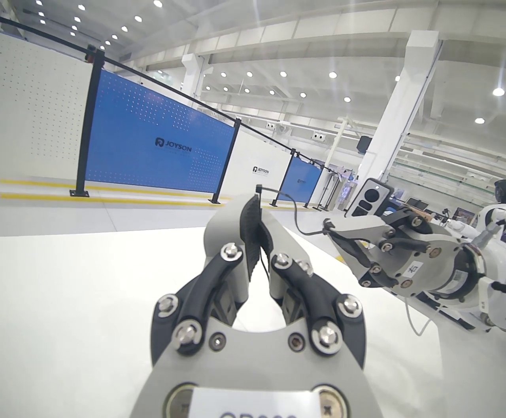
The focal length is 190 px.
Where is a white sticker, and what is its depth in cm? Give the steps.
Position in the image: (415, 266)
Opposite edges: (406, 277), (419, 261)
Span in the image = sqrt((419 - 406)^2 + (277 - 261)^2) = 21 px
Physical span: about 2.0 cm
Depth = focal length * physical span / span in the image = 190 * 2.0 / 21 = 18.1 cm
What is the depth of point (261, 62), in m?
5.089
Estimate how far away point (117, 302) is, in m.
0.245
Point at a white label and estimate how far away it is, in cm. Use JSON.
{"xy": [208, 402], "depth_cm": 4.3}
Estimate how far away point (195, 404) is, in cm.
4.3
